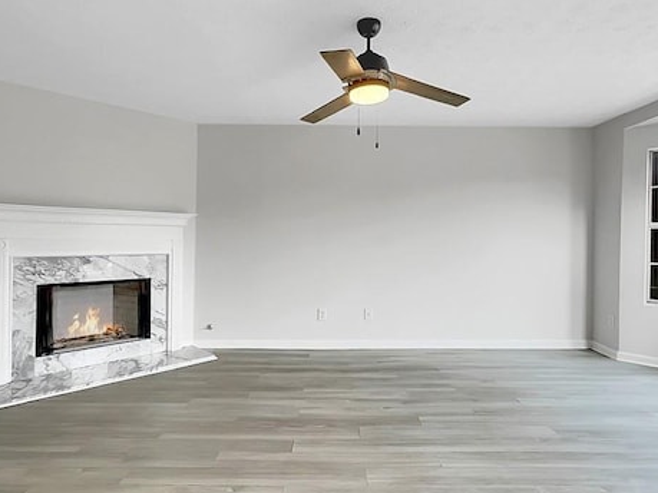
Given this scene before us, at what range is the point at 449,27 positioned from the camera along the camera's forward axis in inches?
114

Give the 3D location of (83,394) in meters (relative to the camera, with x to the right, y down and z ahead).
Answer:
(-1.96, 1.19, 3.82)

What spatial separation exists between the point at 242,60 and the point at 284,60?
0.31 metres

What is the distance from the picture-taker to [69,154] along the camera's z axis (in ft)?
14.6

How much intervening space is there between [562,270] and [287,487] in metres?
4.32

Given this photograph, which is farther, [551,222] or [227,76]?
[551,222]

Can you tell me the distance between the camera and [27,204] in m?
4.20

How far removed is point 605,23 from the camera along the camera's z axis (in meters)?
2.82

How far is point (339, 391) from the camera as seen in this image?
12.8 feet

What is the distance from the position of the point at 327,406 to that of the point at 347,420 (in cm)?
33

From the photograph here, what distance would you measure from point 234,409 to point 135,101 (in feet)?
9.92

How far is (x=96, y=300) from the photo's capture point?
15.5ft

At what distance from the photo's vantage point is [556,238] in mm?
5433

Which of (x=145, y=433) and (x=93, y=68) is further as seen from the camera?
(x=93, y=68)

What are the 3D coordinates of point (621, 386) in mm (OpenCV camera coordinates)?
(2521, 1206, 4036)

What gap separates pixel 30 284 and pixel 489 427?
389cm

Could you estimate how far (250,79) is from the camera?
12.8ft

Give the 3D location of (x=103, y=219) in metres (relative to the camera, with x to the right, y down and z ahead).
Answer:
(-2.15, -0.25, 4.58)

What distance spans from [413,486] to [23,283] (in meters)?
3.62

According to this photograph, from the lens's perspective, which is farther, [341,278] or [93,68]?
[341,278]

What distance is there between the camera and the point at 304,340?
546cm

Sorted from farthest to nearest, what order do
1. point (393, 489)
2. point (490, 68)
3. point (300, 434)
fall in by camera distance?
point (490, 68) > point (300, 434) > point (393, 489)

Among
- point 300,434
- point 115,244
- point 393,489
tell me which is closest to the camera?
point 393,489
